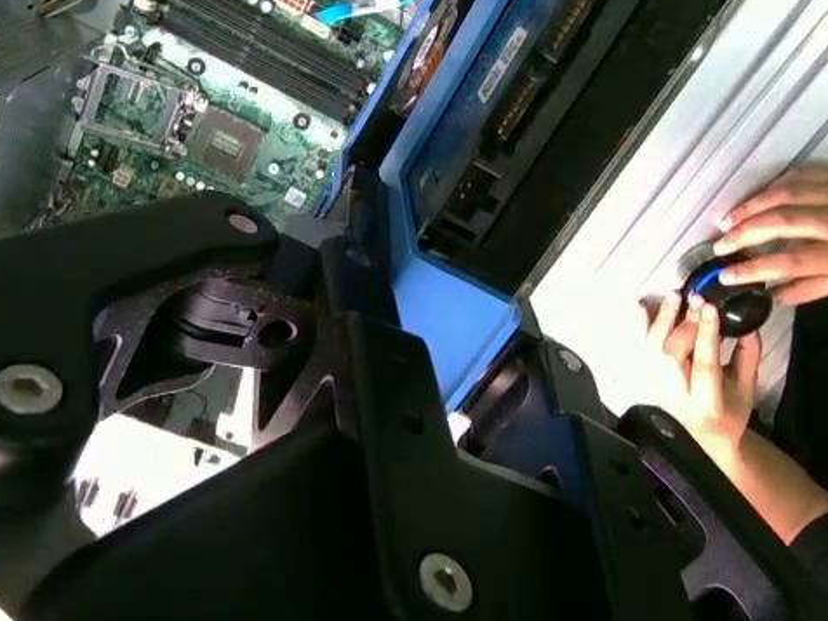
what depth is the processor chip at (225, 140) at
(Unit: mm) 458
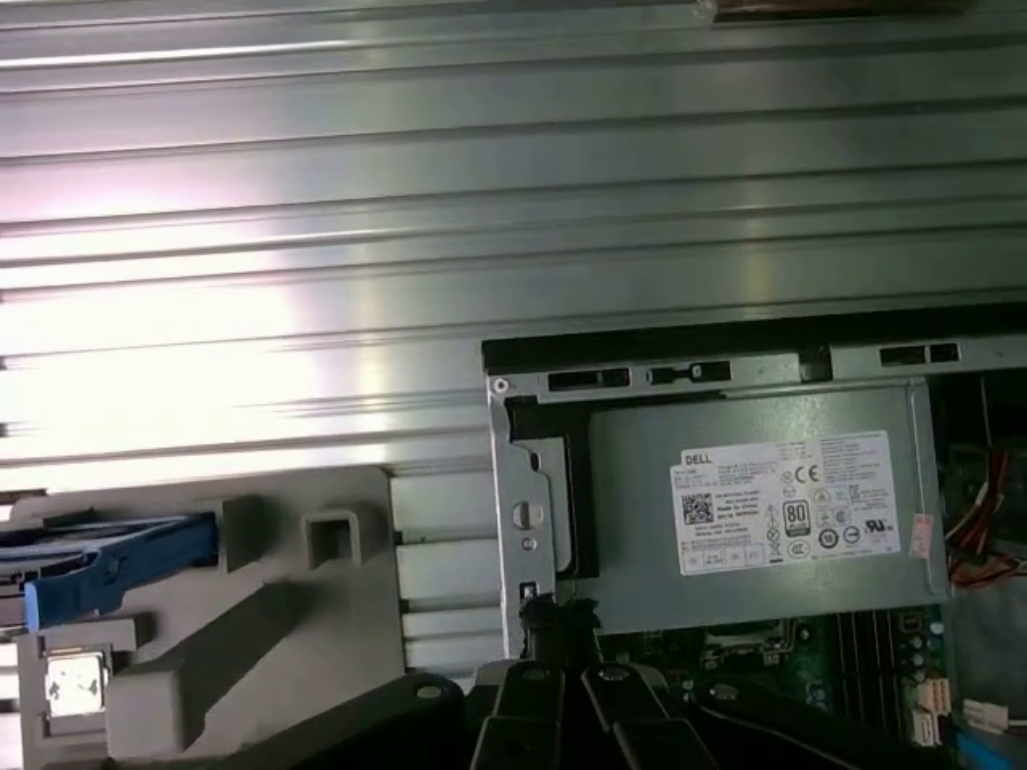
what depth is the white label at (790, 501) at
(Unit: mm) 216
